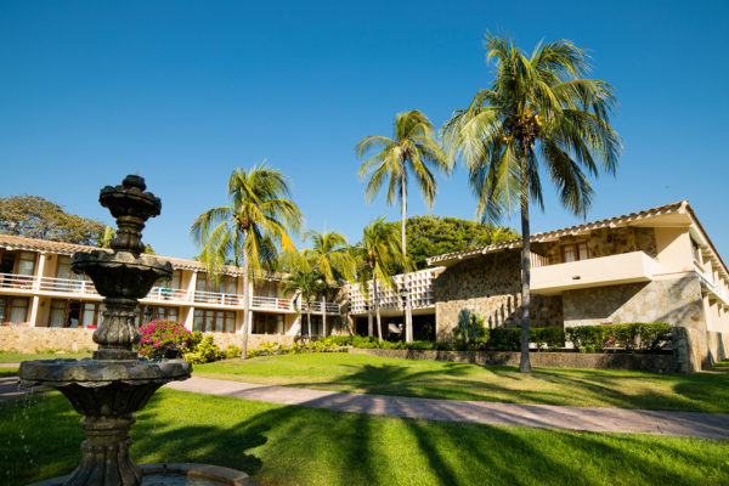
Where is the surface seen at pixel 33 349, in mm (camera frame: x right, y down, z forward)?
(-17118, 5497, 21797)

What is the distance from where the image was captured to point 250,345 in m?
30.5

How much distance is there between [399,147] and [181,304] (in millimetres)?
17277

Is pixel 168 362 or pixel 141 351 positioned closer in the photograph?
pixel 168 362

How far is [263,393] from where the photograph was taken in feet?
29.6

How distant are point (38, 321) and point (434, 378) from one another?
2375cm

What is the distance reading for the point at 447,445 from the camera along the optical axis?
484 centimetres

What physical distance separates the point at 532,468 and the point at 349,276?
70.9ft

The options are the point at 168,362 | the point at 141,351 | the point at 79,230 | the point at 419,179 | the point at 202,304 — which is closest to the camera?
the point at 168,362

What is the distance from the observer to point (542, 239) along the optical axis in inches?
698

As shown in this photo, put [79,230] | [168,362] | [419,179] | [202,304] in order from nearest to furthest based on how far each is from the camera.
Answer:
[168,362]
[419,179]
[202,304]
[79,230]

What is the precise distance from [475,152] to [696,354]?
9114mm

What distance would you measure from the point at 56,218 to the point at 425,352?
32.3 metres

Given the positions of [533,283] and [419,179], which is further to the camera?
[419,179]

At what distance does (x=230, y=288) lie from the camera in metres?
31.8

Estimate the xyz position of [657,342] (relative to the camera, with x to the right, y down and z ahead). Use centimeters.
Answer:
(874, 295, 1256)

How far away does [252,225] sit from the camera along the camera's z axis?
1945 centimetres

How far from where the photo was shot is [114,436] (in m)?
3.29

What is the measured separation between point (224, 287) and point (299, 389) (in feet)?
77.1

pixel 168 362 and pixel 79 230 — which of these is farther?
pixel 79 230

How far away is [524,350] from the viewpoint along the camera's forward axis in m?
11.8

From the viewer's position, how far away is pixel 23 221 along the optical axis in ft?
107

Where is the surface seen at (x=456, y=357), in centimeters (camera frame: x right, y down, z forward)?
(375, 469, 1723)
